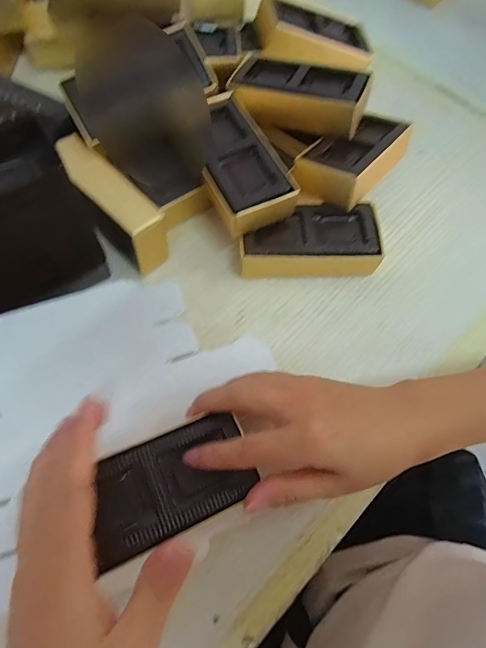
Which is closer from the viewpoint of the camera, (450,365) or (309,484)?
(309,484)

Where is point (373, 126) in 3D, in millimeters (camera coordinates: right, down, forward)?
(121, -184, 387)

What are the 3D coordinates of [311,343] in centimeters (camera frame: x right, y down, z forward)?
(5.6, 1.6, 33.9)

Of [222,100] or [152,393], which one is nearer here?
[152,393]

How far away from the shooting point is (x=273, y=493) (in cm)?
22.8

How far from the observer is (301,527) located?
28.4 centimetres

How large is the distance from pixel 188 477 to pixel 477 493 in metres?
0.382

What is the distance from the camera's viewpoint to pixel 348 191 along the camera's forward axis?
329 mm

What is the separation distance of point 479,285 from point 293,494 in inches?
10.07

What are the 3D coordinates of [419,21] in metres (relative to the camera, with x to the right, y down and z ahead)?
(0.219, -0.374, 0.514)

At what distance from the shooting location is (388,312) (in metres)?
0.350

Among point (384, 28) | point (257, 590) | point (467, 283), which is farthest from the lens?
point (384, 28)

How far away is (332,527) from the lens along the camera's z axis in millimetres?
286

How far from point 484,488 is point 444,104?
0.433 m

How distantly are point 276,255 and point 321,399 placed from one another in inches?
5.27

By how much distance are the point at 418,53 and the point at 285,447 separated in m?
0.562

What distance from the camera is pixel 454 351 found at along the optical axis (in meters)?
0.338

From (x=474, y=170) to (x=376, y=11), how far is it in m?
0.291

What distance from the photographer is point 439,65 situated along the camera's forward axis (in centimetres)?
53.1

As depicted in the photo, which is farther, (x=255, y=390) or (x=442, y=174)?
(x=442, y=174)

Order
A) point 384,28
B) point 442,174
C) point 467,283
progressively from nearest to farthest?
1. point 467,283
2. point 442,174
3. point 384,28

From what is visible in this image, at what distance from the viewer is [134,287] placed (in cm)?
31.1

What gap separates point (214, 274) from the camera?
36.1cm
